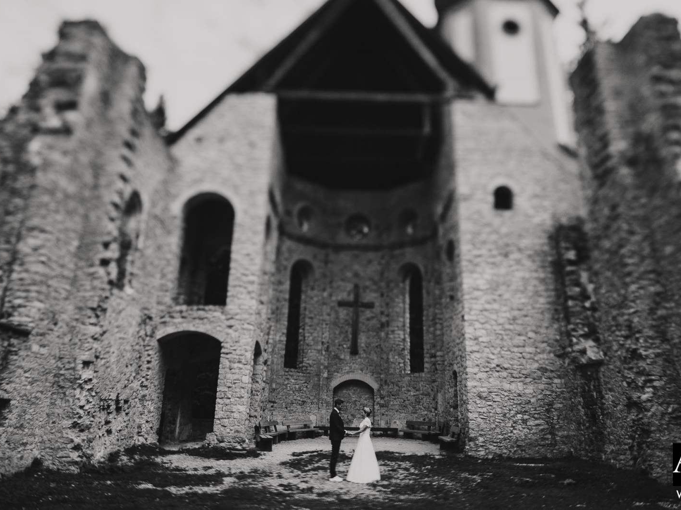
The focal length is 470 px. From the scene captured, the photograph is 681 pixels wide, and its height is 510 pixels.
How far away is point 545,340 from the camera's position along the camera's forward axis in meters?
11.1

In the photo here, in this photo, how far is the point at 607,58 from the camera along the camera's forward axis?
10109 mm

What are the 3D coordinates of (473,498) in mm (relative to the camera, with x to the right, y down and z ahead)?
(1947, 3581, 6828)

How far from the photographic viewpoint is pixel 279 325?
15.5 meters

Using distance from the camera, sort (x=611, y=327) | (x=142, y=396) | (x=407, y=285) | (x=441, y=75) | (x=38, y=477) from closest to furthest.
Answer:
(x=38, y=477) < (x=611, y=327) < (x=142, y=396) < (x=441, y=75) < (x=407, y=285)

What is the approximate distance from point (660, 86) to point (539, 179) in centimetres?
397

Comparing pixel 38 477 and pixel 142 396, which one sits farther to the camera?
pixel 142 396

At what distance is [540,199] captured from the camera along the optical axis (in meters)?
12.3

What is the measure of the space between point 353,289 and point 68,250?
33.1ft

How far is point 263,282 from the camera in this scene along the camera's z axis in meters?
12.5

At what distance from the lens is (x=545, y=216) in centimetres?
1215

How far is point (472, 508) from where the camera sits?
6.32 metres

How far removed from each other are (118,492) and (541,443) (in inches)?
333

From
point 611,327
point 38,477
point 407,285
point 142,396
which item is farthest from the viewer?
point 407,285

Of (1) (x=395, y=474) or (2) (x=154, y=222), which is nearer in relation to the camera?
(1) (x=395, y=474)

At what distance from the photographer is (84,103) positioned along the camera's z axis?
363 inches

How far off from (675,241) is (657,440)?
3.38 m

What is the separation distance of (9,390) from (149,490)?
2646 millimetres

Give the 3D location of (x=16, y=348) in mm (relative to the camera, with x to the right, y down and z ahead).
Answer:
(-5071, 1469, 7485)

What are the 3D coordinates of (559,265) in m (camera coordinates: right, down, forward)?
(5.44, 0.25, 11.49)

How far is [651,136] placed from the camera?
8.86 meters

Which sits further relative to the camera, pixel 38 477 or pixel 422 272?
pixel 422 272

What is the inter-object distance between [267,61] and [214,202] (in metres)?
4.67
